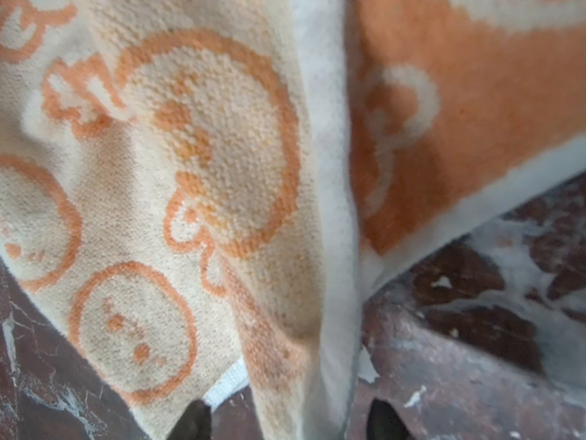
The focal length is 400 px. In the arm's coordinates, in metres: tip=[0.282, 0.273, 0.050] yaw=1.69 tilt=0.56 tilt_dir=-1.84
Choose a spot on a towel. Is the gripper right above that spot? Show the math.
Towel: pixel (260, 53)
Where the gripper would land: (298, 392)
Offset right in the image ≈ -0.011 m
Offset up in the image ≈ 0.077 m
Image right, in the arm's axes = (cos(yaw), sin(yaw)) = (cos(1.69), sin(1.69)) = (-0.119, 0.993)
Image up, in the arm's axes = (-sin(yaw), cos(yaw)) = (-0.993, -0.119)
Move = offset right · image right + offset up · image up = -0.011 · (-0.119, 0.993) + 0.077 · (-0.993, -0.119) = (-0.075, -0.020) m
Target = tip + move = (0.282, 0.273) + (-0.075, -0.020) = (0.207, 0.253) m
Length of the move = √((-0.075)² + (-0.020)²) = 0.078 m
Lined up (within 0.02 m)? 0.078 ≥ 0.02, so no
